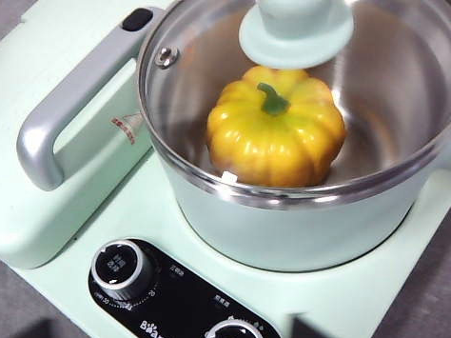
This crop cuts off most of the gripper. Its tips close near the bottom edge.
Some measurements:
find the forward offset of the steamer at [286, 232] from the fingertips along the approach axis
In inches, please. About 3.5 in
Would lining up on the pumpkin at [277, 133] mean heading right? Answer yes or no. Yes
What move in the plane at right angles to the fingers makes the tool tip face the lid at [177, 81] head-on? In inches, please. Right 0.2 in, up 2.4 in
How far should I advance the hand so its fingertips are level with the lid at [177, 81]? In inches, please. About 6.3 in
